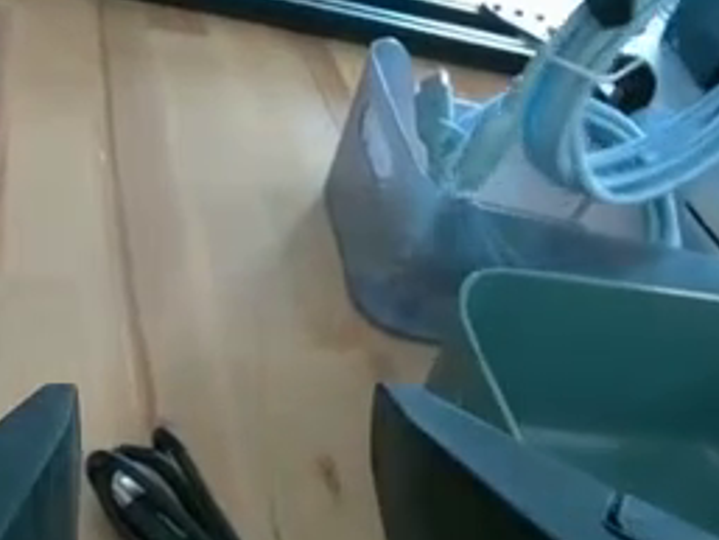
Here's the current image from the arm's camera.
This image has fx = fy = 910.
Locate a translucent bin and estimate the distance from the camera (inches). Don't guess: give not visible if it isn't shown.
446,239, 16.4 in
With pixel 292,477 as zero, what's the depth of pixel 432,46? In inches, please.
12.3 in
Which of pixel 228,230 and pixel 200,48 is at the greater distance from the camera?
Pixel 200,48
